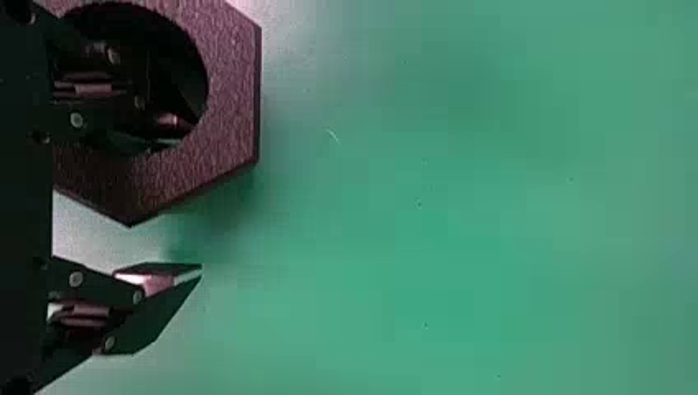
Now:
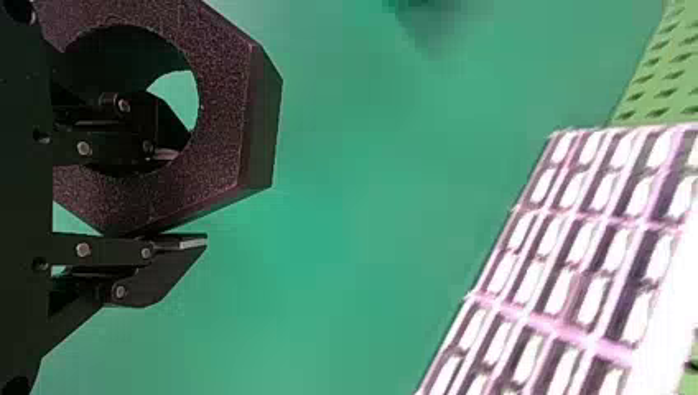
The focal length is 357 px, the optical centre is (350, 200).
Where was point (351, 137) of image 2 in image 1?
[643, 19]
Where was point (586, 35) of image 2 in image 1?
out of view
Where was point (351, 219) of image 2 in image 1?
[655, 152]
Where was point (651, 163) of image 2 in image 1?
out of view
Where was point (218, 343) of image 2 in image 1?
[501, 357]
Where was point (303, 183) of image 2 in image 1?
[586, 100]
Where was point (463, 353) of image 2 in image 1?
out of view
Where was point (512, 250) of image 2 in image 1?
out of view
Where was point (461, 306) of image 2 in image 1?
out of view
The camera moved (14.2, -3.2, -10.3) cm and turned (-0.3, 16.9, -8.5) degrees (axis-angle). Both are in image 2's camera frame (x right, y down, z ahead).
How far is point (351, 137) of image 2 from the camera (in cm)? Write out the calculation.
In image 1: (643, 19)
Lens distortion: small
Without the rotation = (643, 19) rotated by (0.3, -16.9, 8.5) degrees = (517, 79)
Disparity in x = 517 - 351 = 166 px
Pixels from centre = 517 - 350 = 167 px
Depth = (focal length * move right - pixels from centre * move ahead) / disparity = (357 * 14.2 - 167 * (-10.3)) / 166 = (5069.4 - (-1720.1)) / 166 = 6789.5 / 166 = 40.9 cm
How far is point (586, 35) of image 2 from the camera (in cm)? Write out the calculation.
In image 1: out of view, so can't triangulate
Estimated depth ≈ 65.0 cm
